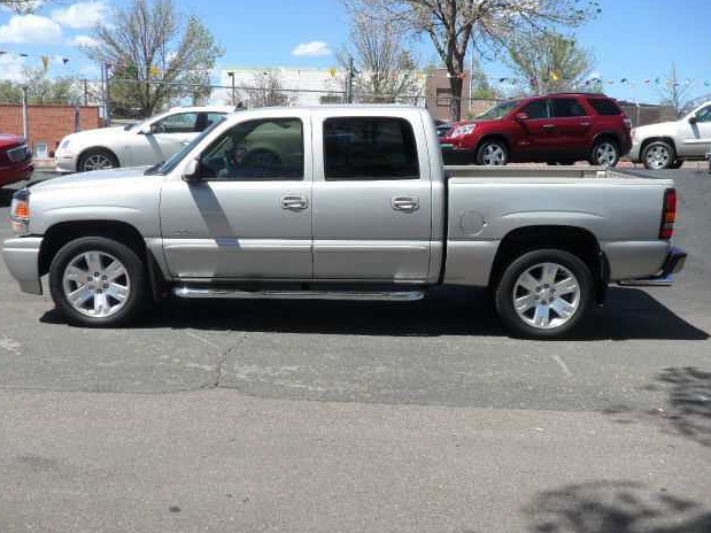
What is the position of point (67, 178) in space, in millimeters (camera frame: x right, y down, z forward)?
(-2598, -792, 7127)

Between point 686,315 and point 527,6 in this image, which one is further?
point 527,6

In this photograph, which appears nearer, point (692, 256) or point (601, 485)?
point (601, 485)

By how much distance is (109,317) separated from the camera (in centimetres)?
675

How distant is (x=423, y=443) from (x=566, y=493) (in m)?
0.90

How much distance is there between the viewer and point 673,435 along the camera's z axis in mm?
4803

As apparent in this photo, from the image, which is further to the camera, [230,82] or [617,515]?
[230,82]

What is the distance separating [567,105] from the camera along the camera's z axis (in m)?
15.9

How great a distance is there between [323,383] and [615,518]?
237 centimetres

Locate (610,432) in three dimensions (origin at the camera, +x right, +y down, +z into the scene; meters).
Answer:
(1.55, 1.01, 4.82)

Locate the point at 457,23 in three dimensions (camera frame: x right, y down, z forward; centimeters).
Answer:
(338, -803, 2614)

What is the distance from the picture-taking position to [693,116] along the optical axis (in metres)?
16.7

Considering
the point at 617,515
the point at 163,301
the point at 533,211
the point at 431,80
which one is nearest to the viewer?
the point at 617,515

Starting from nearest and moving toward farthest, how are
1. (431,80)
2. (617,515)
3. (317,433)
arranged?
(617,515) < (317,433) < (431,80)

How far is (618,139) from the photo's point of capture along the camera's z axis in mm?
15985

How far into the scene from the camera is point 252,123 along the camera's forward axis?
671 cm

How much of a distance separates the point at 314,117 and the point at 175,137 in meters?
8.44

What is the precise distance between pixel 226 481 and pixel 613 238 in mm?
4043

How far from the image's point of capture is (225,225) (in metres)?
6.59

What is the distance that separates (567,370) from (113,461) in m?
3.41

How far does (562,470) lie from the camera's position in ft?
14.0

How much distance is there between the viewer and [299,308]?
7.76 m

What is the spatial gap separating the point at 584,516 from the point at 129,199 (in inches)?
177
